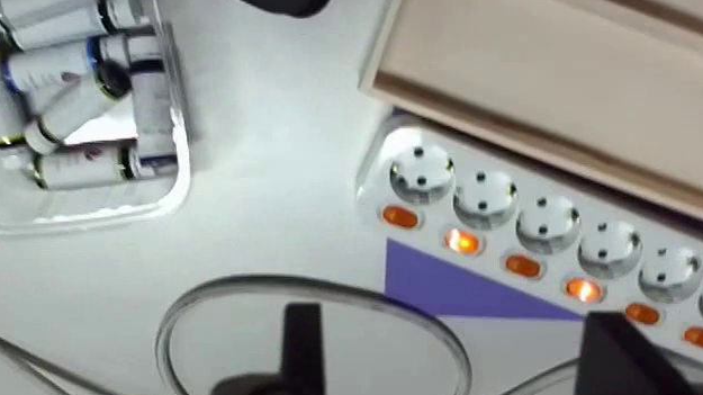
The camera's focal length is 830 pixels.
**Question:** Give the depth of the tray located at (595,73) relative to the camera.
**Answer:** 51.3cm

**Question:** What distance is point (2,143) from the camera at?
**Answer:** 51.9cm

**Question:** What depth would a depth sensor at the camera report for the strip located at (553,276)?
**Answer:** 52.5cm

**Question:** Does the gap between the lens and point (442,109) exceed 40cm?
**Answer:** yes

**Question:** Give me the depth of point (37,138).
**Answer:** 51.4cm

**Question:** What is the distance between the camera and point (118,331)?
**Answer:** 58.2cm

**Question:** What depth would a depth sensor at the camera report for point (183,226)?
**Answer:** 55.5cm

